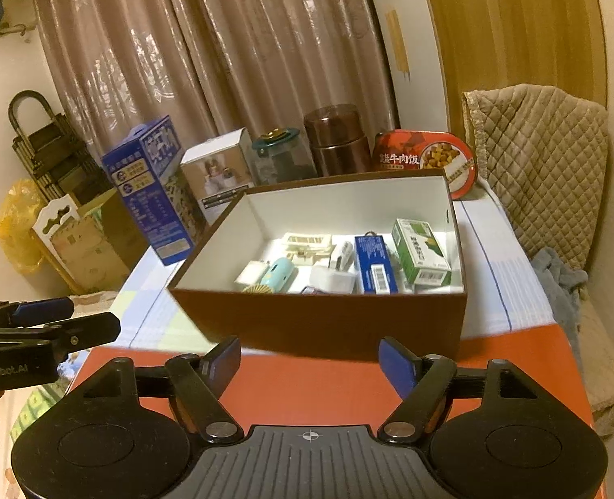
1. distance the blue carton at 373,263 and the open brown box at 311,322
Somewhere around 11.1 centimetres.
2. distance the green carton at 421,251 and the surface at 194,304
Somewhere around 30.3 centimetres.
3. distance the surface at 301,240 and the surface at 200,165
Somewhere around 26.3 centimetres.
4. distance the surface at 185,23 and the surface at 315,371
Somewhere around 153.3 centimetres.
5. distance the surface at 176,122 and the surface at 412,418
Somewhere around 172.9 centimetres.
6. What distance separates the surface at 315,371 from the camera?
Its depth is about 34.6 centimetres.
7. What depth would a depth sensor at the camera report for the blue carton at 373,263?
Estimated at 36.2 centimetres.
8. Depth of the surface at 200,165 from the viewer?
Estimated at 57.2 centimetres.
